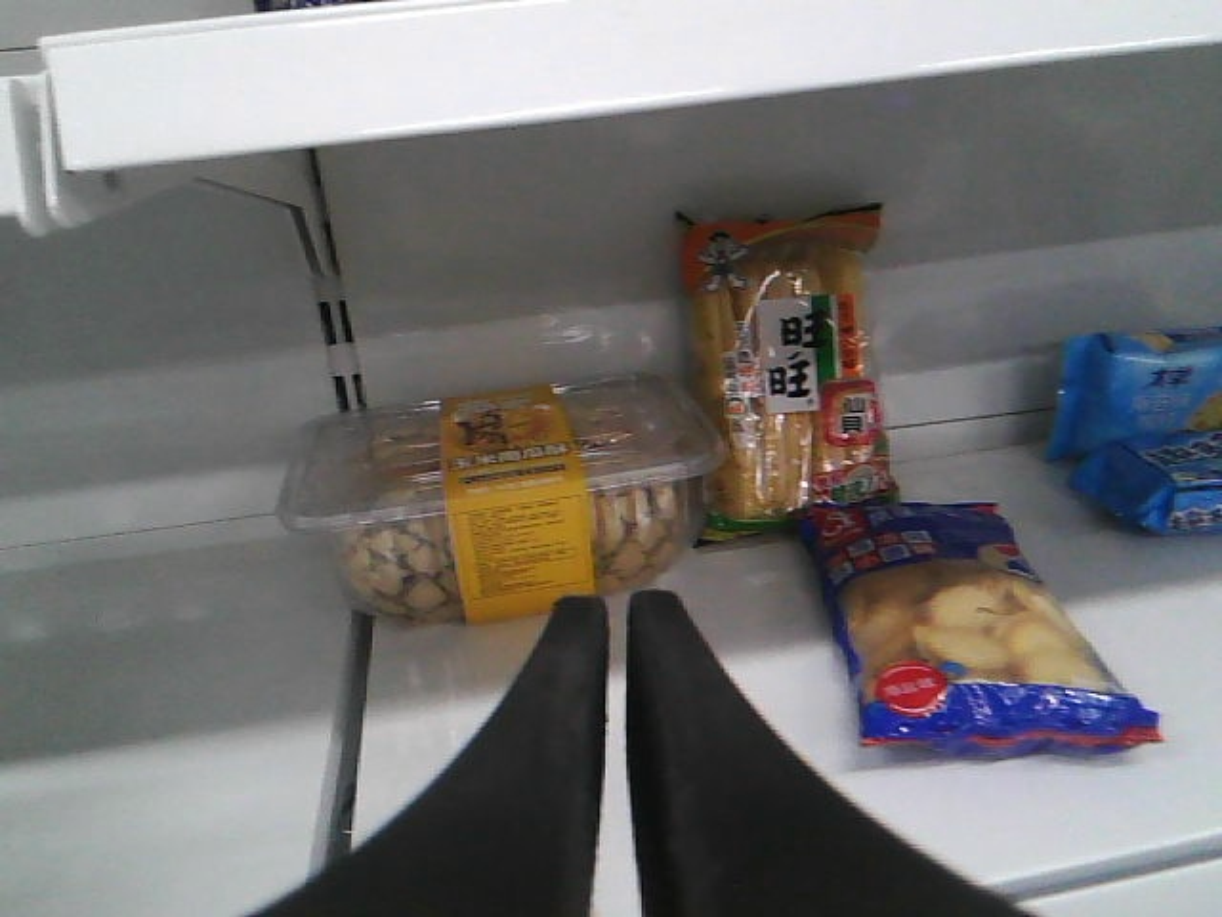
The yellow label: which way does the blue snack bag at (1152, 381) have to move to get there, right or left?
left
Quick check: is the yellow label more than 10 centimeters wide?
no
